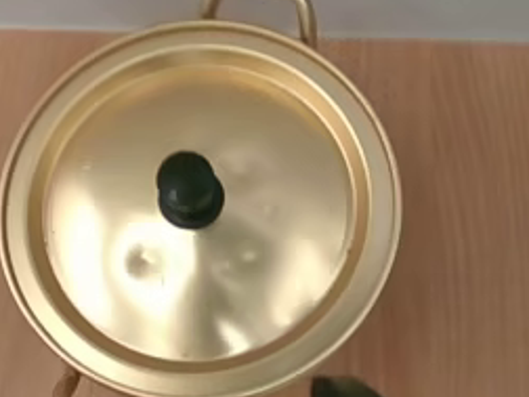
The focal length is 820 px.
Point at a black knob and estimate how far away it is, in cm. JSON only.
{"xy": [192, 196], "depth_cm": 32.4}
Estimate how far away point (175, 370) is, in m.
0.324
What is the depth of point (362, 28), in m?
0.440
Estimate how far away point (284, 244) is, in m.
0.334
